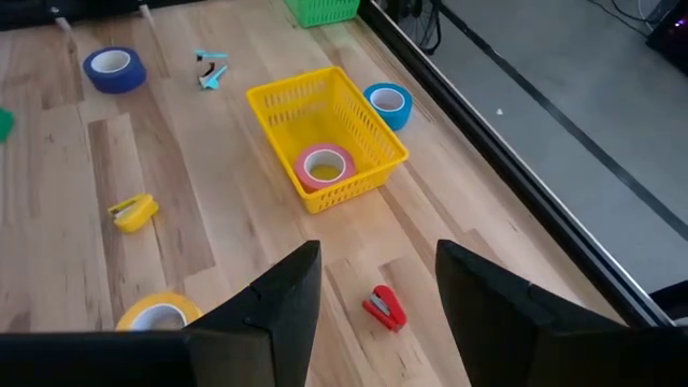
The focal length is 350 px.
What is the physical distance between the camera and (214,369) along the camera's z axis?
1.55 inches

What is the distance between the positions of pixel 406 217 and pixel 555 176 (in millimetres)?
1476

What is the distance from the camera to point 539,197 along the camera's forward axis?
1.212 feet

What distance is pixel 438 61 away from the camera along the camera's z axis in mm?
1968

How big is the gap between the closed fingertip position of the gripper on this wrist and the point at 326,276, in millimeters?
220

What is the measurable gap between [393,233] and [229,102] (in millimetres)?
261

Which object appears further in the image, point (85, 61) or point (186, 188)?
point (85, 61)

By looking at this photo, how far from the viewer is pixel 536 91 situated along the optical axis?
189.7 cm

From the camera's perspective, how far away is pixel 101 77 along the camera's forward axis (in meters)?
0.407

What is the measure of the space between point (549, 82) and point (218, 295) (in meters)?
2.194

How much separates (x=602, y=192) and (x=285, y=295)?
184.4 cm

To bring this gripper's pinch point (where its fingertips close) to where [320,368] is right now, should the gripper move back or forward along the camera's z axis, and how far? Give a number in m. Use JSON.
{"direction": "forward", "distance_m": 0.168}

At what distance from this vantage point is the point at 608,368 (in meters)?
0.045

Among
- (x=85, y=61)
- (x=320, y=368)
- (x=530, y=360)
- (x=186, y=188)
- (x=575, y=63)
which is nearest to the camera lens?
(x=530, y=360)

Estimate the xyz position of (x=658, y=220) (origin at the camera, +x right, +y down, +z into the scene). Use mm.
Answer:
(1312, 113, 1466)

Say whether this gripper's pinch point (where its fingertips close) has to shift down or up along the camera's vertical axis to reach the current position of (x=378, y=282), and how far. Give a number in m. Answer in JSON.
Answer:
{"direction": "down", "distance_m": 0.062}

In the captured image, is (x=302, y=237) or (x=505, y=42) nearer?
(x=302, y=237)

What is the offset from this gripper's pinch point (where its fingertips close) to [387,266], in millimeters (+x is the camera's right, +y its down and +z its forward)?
(26, 49, 221)

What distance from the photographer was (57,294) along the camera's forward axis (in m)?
0.291

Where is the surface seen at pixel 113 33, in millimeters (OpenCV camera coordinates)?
(-334, -227, 489)

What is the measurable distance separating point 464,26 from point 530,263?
2.256 metres

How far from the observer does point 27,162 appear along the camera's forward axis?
0.360 metres

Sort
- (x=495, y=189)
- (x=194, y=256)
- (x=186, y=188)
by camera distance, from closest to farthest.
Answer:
(x=194, y=256)
(x=186, y=188)
(x=495, y=189)

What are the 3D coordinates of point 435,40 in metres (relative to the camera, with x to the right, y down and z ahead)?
(0.502, -0.893, 2.013)

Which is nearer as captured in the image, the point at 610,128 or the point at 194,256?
the point at 194,256

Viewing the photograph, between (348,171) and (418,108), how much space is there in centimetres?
16.1

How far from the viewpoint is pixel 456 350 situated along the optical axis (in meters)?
0.292
